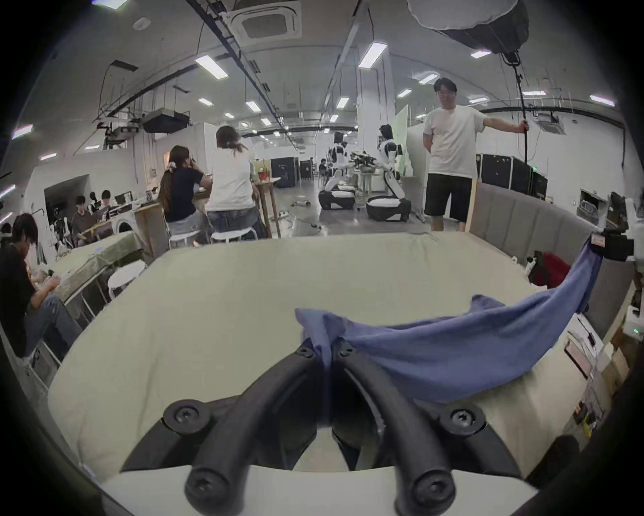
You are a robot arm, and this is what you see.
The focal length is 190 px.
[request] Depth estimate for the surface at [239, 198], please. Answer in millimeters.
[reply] 1198 mm.
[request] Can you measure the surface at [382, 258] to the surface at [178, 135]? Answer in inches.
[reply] 301.0 in.
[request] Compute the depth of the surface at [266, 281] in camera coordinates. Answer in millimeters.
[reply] 630 mm.
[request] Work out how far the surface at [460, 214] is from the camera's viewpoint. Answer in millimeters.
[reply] 1351 mm.
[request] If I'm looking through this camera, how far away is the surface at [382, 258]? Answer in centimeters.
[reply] 75.4 cm.
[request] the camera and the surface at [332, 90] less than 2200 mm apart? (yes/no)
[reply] No.
